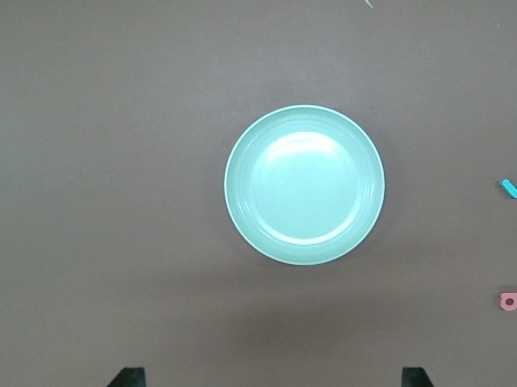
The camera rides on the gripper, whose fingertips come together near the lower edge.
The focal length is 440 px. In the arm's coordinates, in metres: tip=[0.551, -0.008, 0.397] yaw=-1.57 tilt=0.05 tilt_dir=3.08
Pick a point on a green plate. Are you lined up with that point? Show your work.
Green plate: at (304, 185)
Where the gripper would land: (295, 219)
Gap right in the picture: about 0.012 m
Gap up in the picture: about 0.043 m
Picture right, in the arm's axes = (cos(yaw), sin(yaw)) = (cos(-1.57), sin(-1.57)) = (0.001, -1.000)
Picture up, in the arm's axes = (-sin(yaw), cos(yaw)) = (1.000, 0.001)
Move = gap right * picture right + gap up * picture up = 0.012 * (0.001, -1.000) + 0.043 * (1.000, 0.001) = (0.043, -0.012) m
New position = tip + move = (0.551, -0.008) + (0.043, -0.012) = (0.594, -0.020) m
Distance to move = sqrt(0.043^2 + (-0.012)^2) = 0.045 m
Lined up (within 0.02 m)? 0.045 >= 0.02, so no
